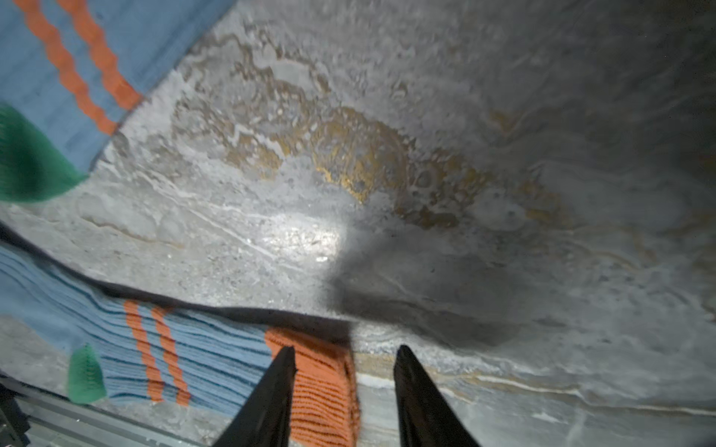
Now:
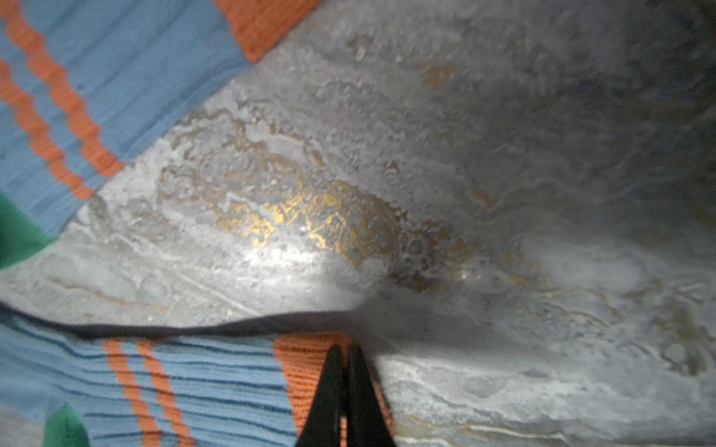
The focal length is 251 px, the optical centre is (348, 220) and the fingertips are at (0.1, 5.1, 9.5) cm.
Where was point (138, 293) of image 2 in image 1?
[158, 231]
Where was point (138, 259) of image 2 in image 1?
[158, 196]
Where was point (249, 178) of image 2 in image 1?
[256, 108]
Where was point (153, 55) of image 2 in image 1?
out of view
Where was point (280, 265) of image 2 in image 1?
[287, 201]
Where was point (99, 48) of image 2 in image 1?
out of view
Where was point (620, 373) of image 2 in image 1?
[650, 324]
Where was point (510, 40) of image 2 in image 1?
out of view
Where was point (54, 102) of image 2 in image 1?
[77, 34]
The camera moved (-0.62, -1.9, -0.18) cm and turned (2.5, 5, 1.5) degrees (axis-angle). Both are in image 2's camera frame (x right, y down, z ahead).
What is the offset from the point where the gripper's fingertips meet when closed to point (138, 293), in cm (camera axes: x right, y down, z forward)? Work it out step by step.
In image 1: (158, 231)
Lens distortion: small
Without the rotation = (158, 231) rotated by (-2.5, -5, -1.5) degrees = (121, 249)
Disparity in y = 249 - 293 = -44 px
Pixels from centre = 249 - 220 = 29 px
Depth = (focal length * move down - pixels from centre * move ahead) / disparity = (251 * (-1.9) - 29 * (-0.18)) / (-44) = (-476.9 - (-5.22)) / (-44) = -471.68 / (-44) = 10.7 cm
Right of the camera ≈ -9.0 cm
Down from the camera ≈ 2.9 cm
From the fingertips = (right, down, depth) - fingertips = (-9.0, 2.9, 10.7) - (0.1, 5.1, 9.5) = (-9.1, -2.2, 1.2) cm
Between the fingers? no
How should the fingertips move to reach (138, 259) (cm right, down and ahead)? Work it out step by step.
In image 1: (158, 196)
Lens distortion: small, but non-square pixels can throw off triangulation
Depth by eye ≈ 11.0 cm
Right of the camera = (x - centre x) * depth / focal length = (138 - 348) * 11.0 / 251 = -9.2 cm
Down from the camera = (y - centre y) * depth / focal length = (259 - 220) * 11.0 / 251 = 1.7 cm
From the fingertips = (right, down, depth) - fingertips = (-9.2, 1.7, 11.0) - (0.1, 5.1, 9.5) = (-9.3, -3.4, 1.5) cm
Between the fingers? no
